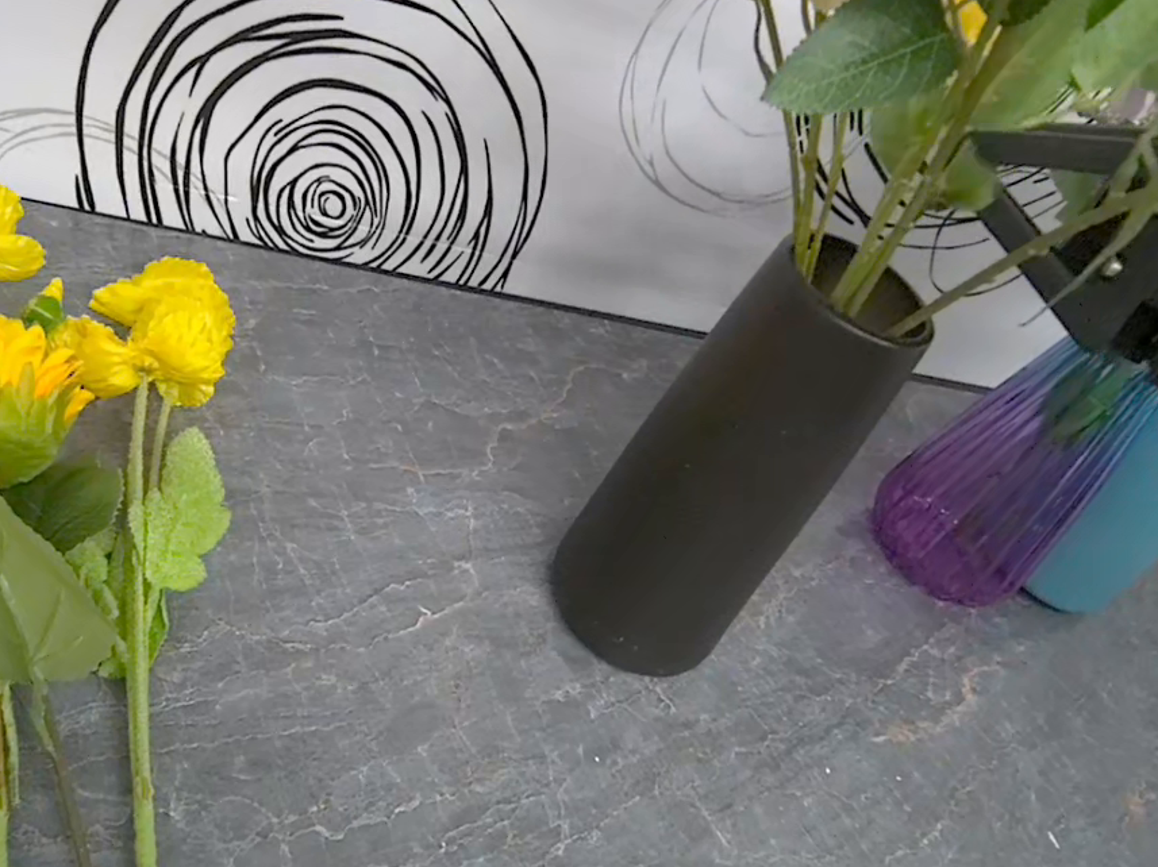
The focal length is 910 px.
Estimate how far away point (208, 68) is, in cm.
56.3
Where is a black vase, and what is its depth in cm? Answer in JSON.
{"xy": [749, 438], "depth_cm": 37.1}
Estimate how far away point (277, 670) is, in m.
0.41
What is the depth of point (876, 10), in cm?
24.7
